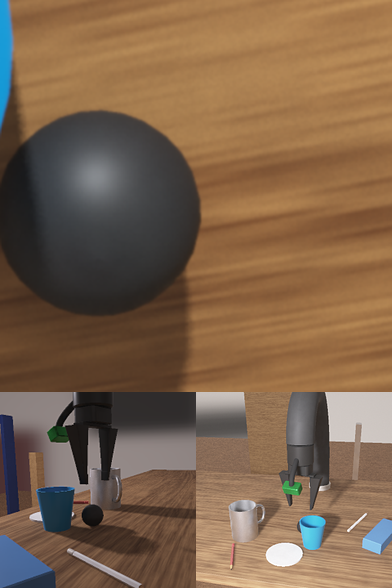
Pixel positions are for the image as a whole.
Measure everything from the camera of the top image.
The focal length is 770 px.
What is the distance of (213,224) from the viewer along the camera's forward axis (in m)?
0.19

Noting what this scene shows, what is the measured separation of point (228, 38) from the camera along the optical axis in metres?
0.17

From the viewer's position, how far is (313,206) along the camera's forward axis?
0.623ft

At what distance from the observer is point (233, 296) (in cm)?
19.8

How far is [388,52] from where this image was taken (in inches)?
6.94

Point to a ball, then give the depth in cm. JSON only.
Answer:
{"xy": [98, 213], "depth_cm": 13.9}

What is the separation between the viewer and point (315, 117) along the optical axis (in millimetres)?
181
